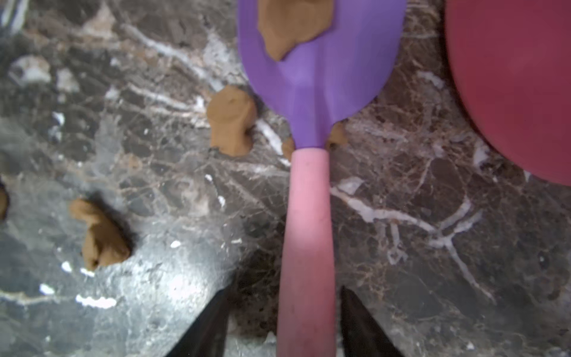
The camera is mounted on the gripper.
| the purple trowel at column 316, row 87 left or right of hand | Right |
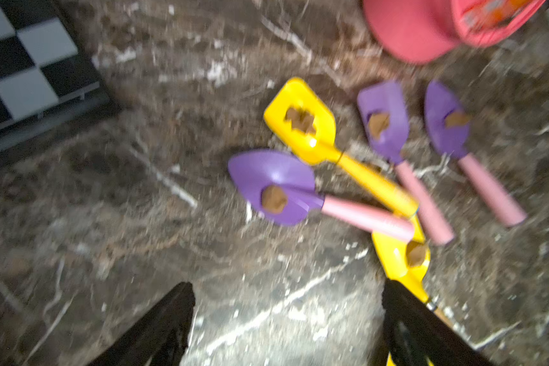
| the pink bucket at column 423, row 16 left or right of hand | Right |
